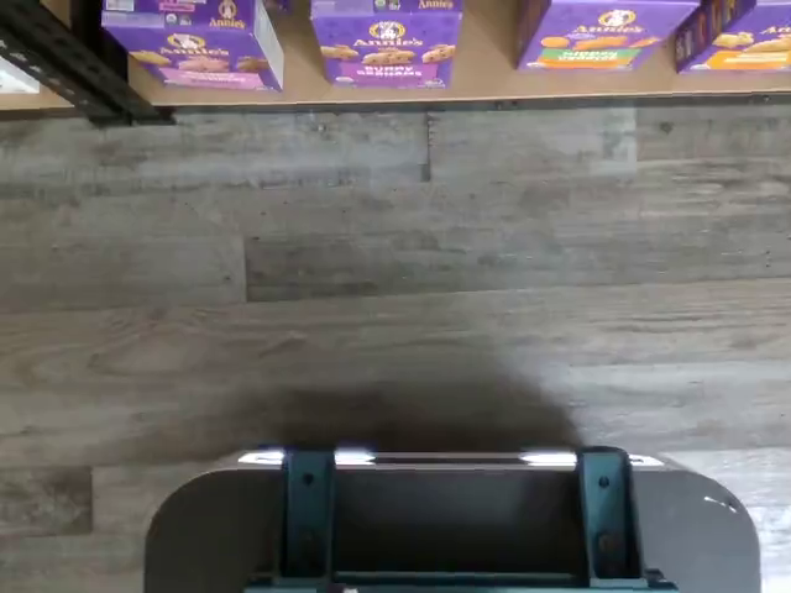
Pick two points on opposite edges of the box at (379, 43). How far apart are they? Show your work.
Real size ≈ 13.6 cm
Edge pixels: (319, 43), (456, 43)
Apparent size = 456 - 319 = 137 px
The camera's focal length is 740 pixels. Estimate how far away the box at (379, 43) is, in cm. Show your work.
Distance = focal length · real size / apparent size = 740 · 13.6 / 137 = 73.5 cm
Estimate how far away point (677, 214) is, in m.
0.95
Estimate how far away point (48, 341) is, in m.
0.94
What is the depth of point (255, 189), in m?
0.95
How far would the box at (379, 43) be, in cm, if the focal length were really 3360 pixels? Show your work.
Distance = focal length · real size / apparent size = 3360 · 13.6 / 137 = 333.5 cm
